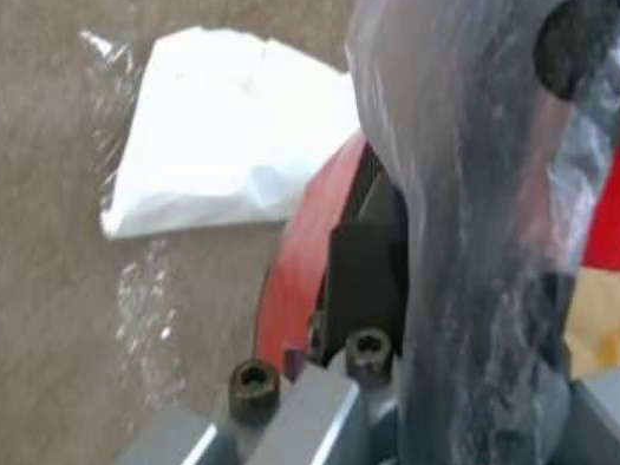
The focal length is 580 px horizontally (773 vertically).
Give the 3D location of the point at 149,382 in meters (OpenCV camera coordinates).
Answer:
(-0.116, 0.082, 0.435)

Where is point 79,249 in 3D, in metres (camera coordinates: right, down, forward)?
(-0.168, 0.009, 0.439)

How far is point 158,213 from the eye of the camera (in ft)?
1.39

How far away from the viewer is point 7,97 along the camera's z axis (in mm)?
444

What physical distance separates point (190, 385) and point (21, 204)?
0.16 metres

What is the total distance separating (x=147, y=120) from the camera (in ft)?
1.36

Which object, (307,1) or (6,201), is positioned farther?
(307,1)

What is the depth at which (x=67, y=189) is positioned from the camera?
0.44 m

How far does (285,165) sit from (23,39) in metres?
0.21

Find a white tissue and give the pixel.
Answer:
(219, 131)

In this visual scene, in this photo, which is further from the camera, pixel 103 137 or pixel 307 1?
pixel 307 1

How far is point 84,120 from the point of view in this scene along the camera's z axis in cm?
45.3

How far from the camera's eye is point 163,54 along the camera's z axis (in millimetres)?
455

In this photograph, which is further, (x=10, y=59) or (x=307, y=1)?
(x=307, y=1)

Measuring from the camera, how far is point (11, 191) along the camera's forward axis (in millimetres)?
435

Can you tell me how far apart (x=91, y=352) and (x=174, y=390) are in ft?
0.20

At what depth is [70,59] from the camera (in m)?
0.46

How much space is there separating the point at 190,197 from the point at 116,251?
6.9cm
